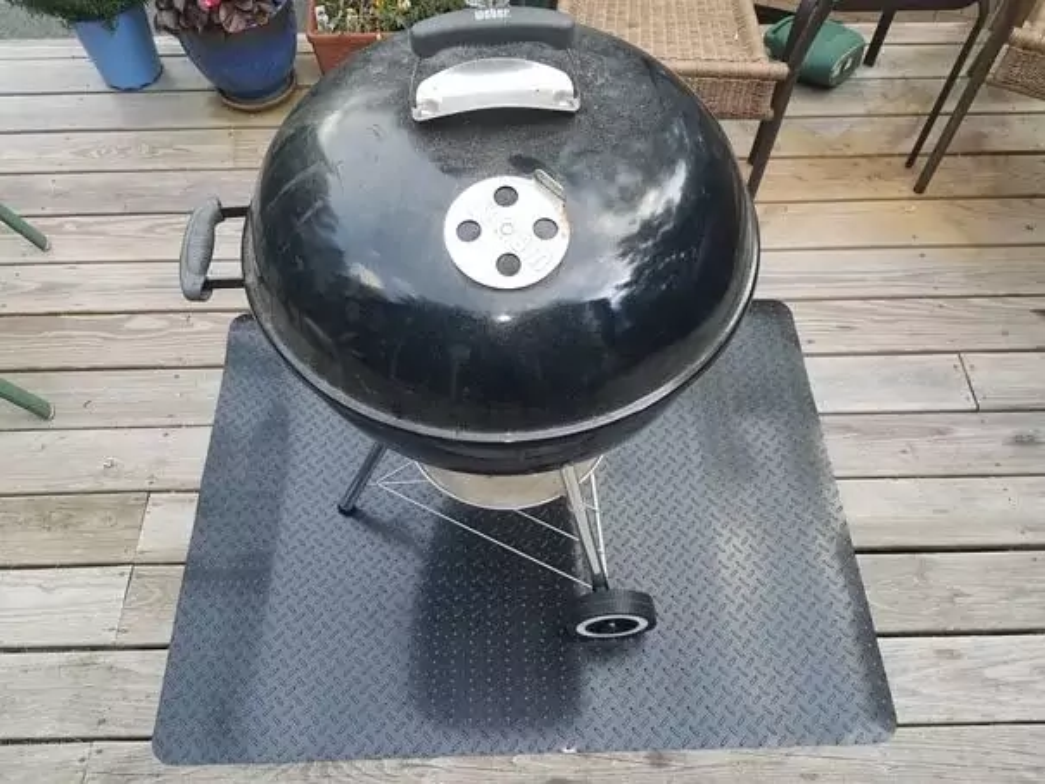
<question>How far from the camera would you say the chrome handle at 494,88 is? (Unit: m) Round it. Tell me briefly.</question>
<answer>Estimated at 1.6 m.</answer>
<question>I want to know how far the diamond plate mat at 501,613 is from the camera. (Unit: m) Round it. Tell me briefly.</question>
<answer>Its depth is about 2.2 m.</answer>
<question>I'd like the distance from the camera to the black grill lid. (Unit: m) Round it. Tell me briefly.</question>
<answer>Its depth is about 1.6 m.</answer>
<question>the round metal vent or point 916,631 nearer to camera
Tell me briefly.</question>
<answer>The round metal vent sits closer.</answer>
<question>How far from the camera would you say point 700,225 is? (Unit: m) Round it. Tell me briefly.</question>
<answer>Estimated at 1.6 m.</answer>
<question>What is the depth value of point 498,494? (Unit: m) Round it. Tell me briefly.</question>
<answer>Looks like 2.2 m.</answer>
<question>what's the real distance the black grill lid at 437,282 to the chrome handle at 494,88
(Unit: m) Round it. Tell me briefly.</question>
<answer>Approximately 0.2 m.</answer>
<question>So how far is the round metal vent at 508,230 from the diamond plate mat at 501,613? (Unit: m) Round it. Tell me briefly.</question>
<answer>It's about 0.8 m.</answer>
